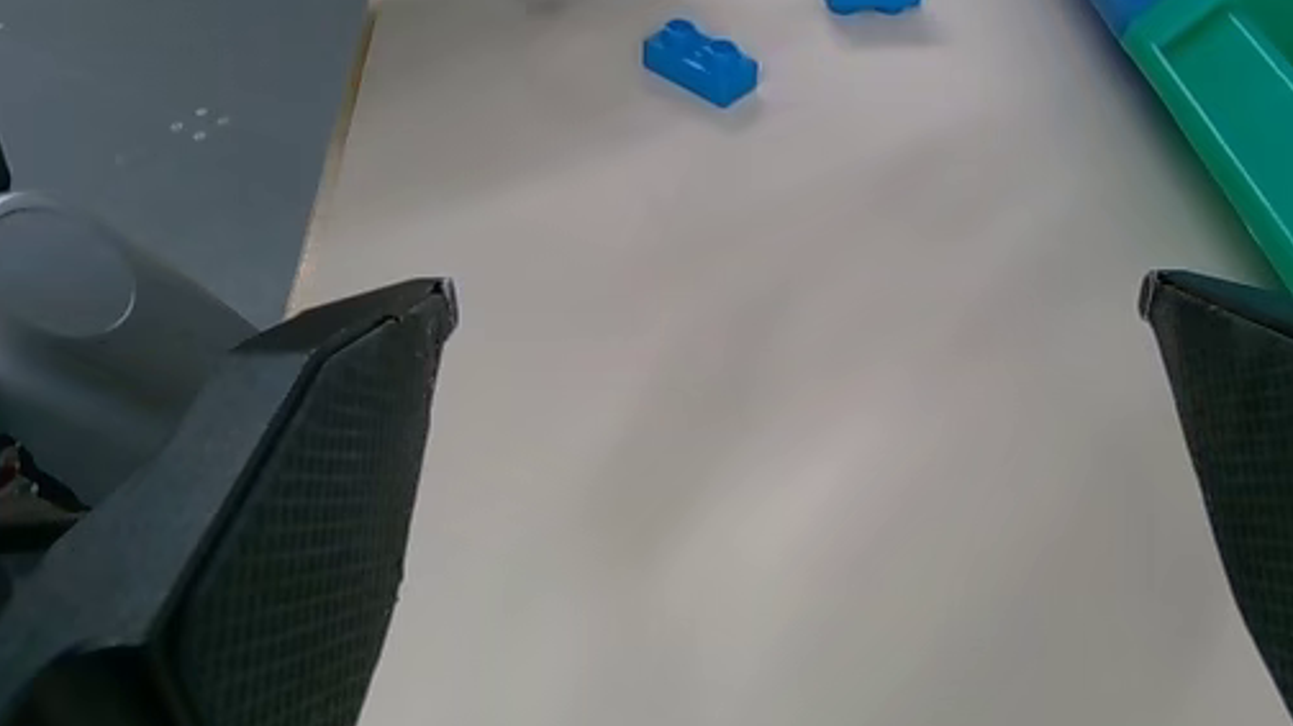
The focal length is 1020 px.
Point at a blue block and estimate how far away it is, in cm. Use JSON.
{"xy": [696, 60], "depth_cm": 27.8}
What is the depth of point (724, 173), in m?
0.26
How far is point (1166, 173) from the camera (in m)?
0.27
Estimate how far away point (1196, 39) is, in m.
0.25
